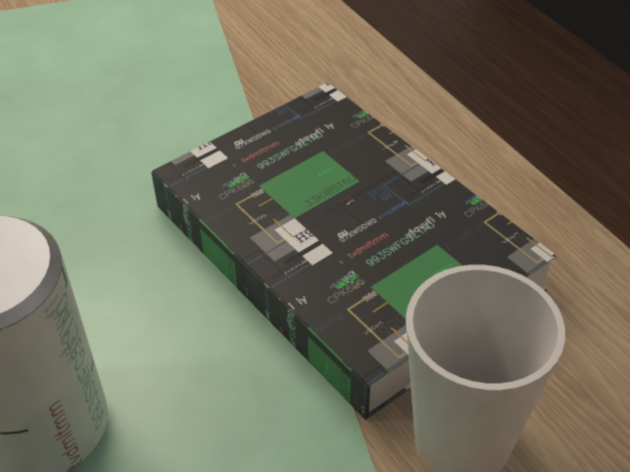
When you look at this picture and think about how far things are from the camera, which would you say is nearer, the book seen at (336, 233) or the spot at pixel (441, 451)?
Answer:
spot at pixel (441, 451)
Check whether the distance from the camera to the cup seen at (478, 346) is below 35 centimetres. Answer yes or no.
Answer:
no
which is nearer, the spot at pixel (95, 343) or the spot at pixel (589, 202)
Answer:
spot at pixel (95, 343)
